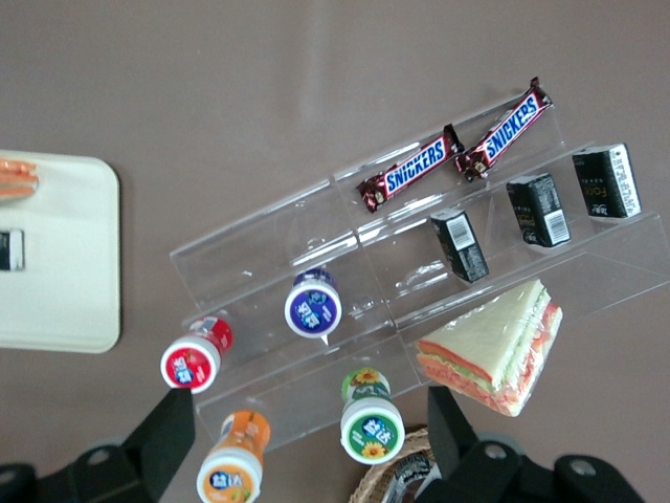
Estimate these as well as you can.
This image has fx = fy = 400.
Operator: Between the green gum near (x=373, y=430) and the orange-lidded bottle near (x=232, y=472), how far is it?
A. 12.7cm B. 18.7cm
Robot: A
Operator: Which of these two is further from the camera: the sandwich wedge near (x=492, y=351), point (x=160, y=194)?
A. the sandwich wedge near (x=492, y=351) B. point (x=160, y=194)
Robot: B
Operator: How far is the sandwich wedge near (x=492, y=351) away from point (x=607, y=107)?
A. 22.9cm B. 40.7cm C. 12.9cm D. 72.4cm
Robot: B
Operator: Please report the distance between the lens and the orange-lidded bottle near (x=232, y=472).
A. 34.8cm B. 94.8cm C. 21.1cm D. 57.5cm
Robot: A
Operator: Between point (x=137, y=129) and point (x=570, y=297), how far is it?
A. 35.3cm B. 59.2cm
Robot: B
Operator: i need the depth for the green gum near (x=373, y=430)
A. 34.8cm B. 8.5cm C. 17.2cm
Robot: A
Operator: Looking at this photo, what's the depth of point (x=570, y=297)?
A. 49.4cm B. 465.6cm C. 104.3cm D. 220.4cm
Robot: A
Operator: In terms of distance to the camera, which is greater: point (x=643, y=375) or point (x=553, y=471)?
A. point (x=553, y=471) B. point (x=643, y=375)
Robot: B
